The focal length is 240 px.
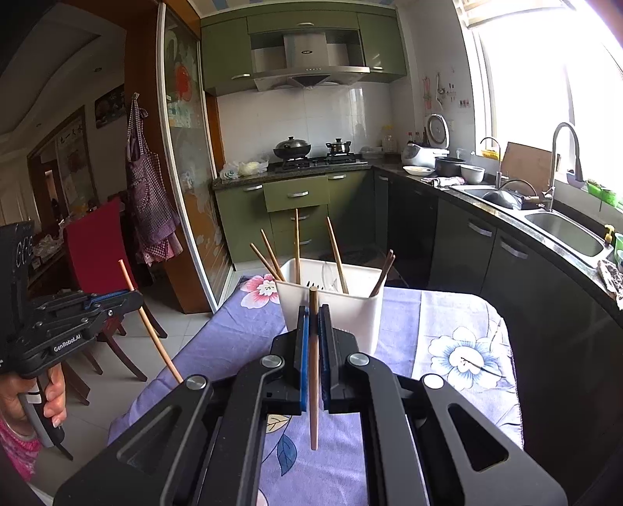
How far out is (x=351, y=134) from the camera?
2.185 metres

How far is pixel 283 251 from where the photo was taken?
2.106 meters

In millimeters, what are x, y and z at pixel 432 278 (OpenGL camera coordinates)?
(691, -124, -1227)

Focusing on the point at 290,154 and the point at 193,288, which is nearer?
the point at 193,288

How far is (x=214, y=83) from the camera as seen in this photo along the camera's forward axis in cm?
149.2

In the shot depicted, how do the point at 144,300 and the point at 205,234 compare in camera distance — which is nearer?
the point at 205,234

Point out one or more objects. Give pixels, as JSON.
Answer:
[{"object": "holder", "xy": [336, 311]}]

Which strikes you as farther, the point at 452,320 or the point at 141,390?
the point at 141,390

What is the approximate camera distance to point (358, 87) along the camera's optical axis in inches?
77.04

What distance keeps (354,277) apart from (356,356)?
10.02 inches

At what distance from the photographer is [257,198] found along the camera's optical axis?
5.999ft

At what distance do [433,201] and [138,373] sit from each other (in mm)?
1941

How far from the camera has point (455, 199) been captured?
88.5 cm

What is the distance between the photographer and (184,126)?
1274mm

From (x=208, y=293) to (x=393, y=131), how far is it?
7.492ft

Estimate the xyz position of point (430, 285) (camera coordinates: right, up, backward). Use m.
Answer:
(0.696, -0.167, -1.257)

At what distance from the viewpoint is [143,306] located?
129.9cm

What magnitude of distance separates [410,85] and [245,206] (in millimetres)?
1834
